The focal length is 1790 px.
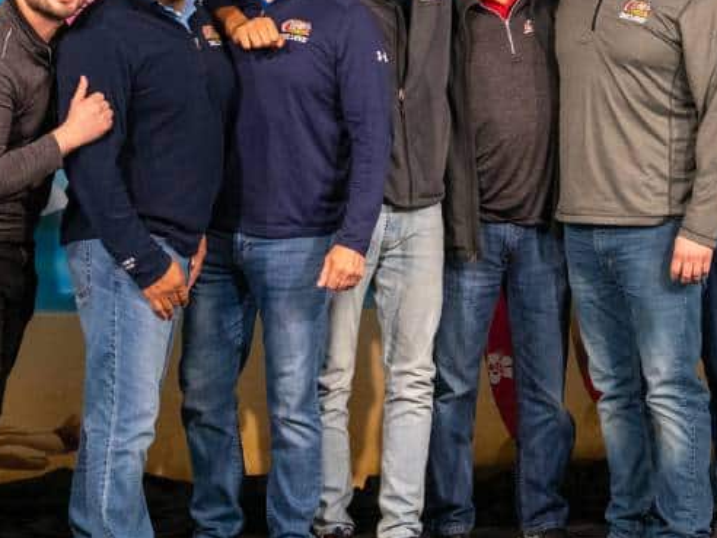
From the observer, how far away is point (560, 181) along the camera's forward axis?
14.8 feet

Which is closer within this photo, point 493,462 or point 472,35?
point 472,35

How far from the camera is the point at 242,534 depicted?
537 centimetres

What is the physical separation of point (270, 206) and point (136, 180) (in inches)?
15.4

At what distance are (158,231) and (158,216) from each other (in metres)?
0.03

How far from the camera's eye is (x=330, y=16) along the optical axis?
4.28 m

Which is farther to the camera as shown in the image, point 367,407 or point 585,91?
point 367,407

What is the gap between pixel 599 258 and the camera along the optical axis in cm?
444

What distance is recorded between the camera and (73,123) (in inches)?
154

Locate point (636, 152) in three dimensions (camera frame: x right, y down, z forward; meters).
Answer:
(0.68, -0.29, 4.36)

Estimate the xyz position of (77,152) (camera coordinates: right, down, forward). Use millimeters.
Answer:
(-621, -259, 3965)

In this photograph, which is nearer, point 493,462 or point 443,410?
point 443,410

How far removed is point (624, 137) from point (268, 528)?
150 cm

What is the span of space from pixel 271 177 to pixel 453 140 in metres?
0.53

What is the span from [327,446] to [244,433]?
1014 mm

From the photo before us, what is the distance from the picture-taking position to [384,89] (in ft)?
14.1

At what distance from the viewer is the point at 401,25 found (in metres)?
4.48

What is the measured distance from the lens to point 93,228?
3998 millimetres

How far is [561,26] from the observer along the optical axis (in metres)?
4.49

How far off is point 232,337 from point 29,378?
3.94ft

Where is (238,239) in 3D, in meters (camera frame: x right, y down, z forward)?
(-0.29, -0.07, 4.33)
